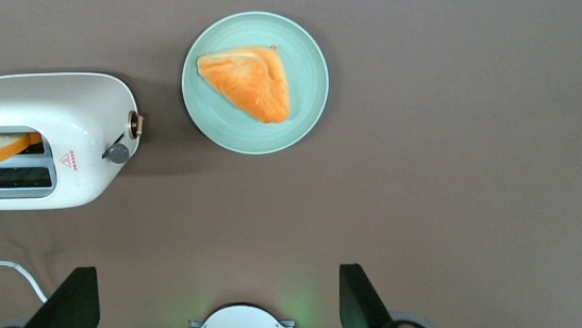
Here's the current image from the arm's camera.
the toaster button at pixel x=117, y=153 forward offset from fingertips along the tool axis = 30.7 centimetres
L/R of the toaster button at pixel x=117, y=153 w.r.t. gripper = left
